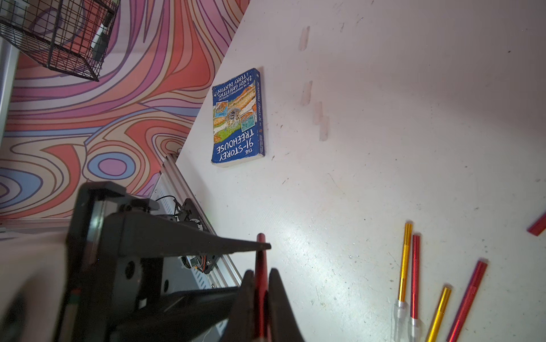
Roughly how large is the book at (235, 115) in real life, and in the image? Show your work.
Physical size: about 20.4 cm
Opposite edges: (233, 77), (238, 163)
Size in the image = sqrt((238 - 233)^2 + (163 - 77)^2) = 86 px
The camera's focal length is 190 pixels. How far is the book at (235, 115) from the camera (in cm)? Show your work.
Depth = focal length * physical size / size in the image = 190 * 20.4 / 86 = 45.1 cm
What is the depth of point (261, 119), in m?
0.437
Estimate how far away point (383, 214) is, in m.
0.281
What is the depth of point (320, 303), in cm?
31.5
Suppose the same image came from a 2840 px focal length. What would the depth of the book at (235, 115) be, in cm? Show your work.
Depth = focal length * physical size / size in the image = 2840 * 20.4 / 86 = 673.7 cm
